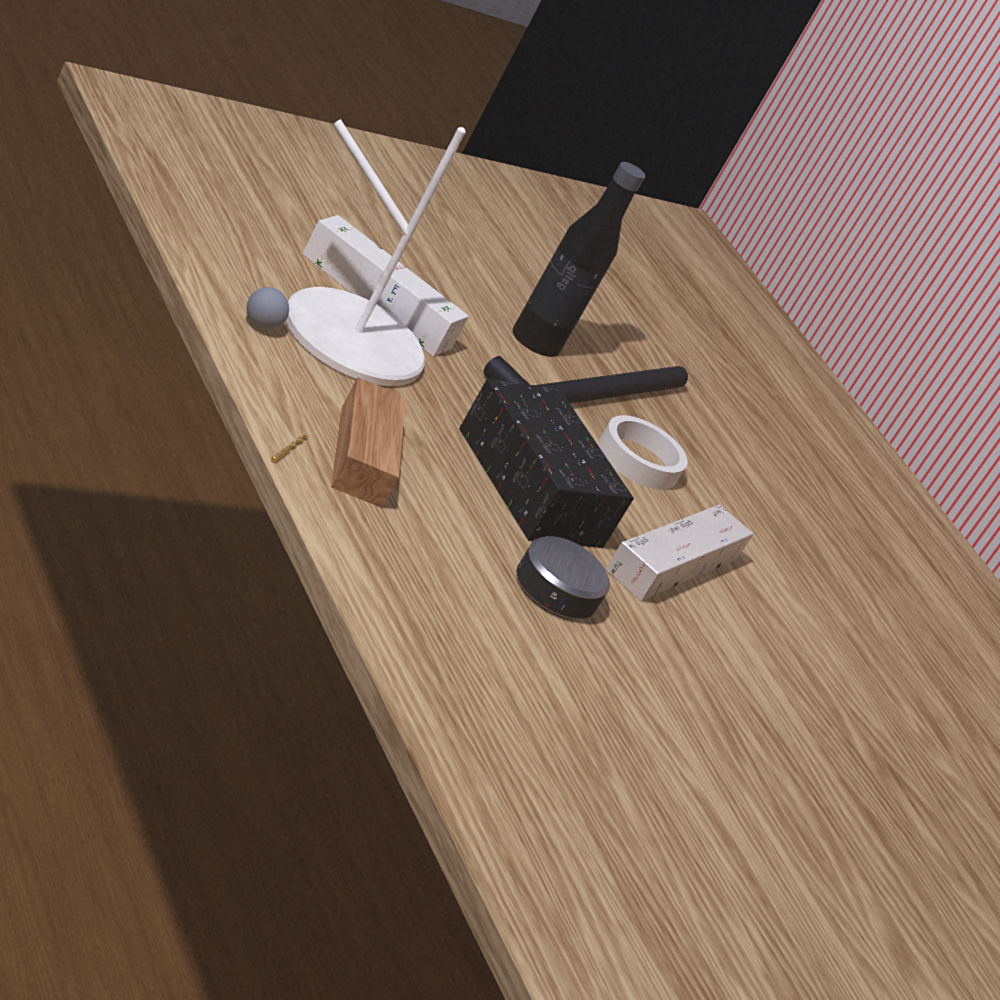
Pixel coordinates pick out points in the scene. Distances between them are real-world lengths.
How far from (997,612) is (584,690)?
0.699 meters

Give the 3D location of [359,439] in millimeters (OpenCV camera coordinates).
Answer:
(-131, -56, 2072)

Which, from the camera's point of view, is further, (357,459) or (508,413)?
(508,413)

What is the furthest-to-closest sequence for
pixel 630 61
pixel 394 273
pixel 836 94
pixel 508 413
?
pixel 630 61
pixel 836 94
pixel 394 273
pixel 508 413

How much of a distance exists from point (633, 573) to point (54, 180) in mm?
2400

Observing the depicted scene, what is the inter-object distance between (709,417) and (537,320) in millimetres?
241

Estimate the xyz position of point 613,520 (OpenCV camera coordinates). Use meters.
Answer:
(0.111, 0.020, 2.176)

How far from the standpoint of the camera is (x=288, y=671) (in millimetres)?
3365

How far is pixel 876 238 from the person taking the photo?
9.105 feet

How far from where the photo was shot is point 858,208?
2807 millimetres

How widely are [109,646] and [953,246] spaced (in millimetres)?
1340

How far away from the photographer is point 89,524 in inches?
134.88

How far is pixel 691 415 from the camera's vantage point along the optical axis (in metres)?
2.527

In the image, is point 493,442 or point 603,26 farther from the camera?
point 603,26

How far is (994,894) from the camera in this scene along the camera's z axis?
2030mm

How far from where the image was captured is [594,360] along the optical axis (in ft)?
8.280

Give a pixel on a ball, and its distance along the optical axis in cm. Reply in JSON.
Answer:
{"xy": [267, 308], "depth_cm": 220.2}

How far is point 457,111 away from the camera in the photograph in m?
5.439
